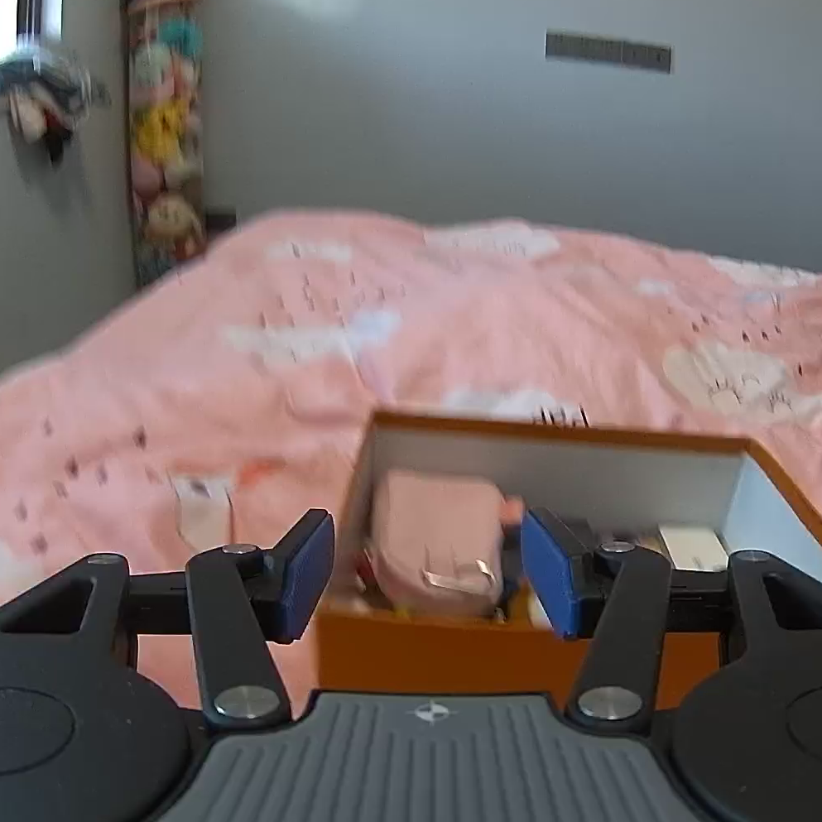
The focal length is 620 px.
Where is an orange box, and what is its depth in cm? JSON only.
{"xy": [809, 525], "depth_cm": 33.6}
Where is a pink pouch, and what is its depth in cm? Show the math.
Position in the image: (435, 540)
Opposite edges: (369, 538), (501, 549)
Apparent size = sqrt((501 - 369)^2 + (549 - 538)^2) = 132 px
Real size: about 8.4 cm
Distance from the camera = focal length * real size / apparent size = 620 * 8.4 / 132 = 39.5 cm
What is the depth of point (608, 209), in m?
1.975
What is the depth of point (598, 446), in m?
0.437
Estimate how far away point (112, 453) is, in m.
0.449
